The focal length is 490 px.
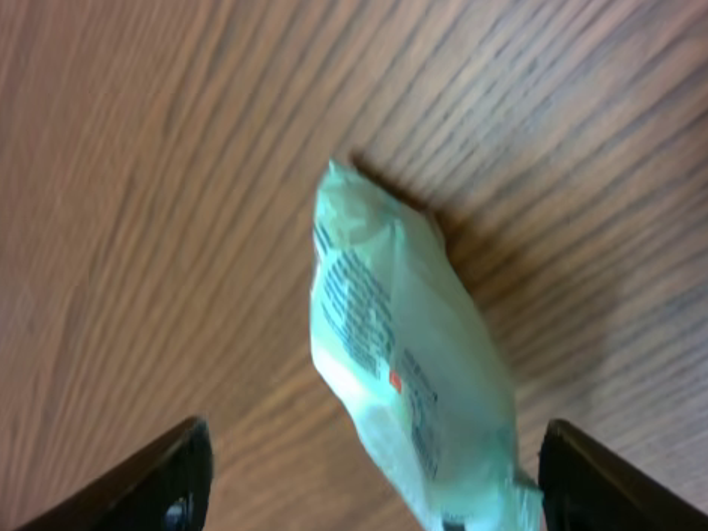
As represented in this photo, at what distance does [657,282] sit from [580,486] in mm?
99

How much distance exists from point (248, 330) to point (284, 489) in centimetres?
9.4

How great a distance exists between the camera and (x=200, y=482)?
0.091 meters

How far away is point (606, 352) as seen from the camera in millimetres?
163

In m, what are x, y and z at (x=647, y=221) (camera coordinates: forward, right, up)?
(0.146, 0.090, 0.013)

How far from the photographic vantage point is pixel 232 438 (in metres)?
0.269

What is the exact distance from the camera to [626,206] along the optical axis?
14.7 cm

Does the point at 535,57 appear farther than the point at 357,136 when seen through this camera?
No

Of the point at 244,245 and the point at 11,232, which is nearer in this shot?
the point at 244,245

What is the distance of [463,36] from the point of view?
0.153 m

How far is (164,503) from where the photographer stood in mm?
78

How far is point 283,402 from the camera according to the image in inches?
9.54

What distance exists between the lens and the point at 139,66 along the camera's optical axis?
0.713ft

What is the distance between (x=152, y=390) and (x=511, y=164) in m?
0.238

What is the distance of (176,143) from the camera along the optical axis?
221mm

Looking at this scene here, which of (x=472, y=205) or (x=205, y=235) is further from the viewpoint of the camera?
(x=205, y=235)

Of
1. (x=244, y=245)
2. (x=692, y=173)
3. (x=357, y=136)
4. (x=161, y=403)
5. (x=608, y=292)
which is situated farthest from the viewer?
(x=161, y=403)

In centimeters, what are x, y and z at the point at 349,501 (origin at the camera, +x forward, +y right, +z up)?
(24.4, -0.2, -11.8)

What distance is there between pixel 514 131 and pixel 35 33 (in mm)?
233

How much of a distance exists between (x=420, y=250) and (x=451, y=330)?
27 millimetres

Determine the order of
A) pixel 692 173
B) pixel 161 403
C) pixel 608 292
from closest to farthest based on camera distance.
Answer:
pixel 692 173, pixel 608 292, pixel 161 403

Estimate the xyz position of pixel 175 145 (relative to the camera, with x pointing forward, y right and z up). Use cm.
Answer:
(22.2, -8.0, 5.4)

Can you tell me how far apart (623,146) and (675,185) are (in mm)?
19
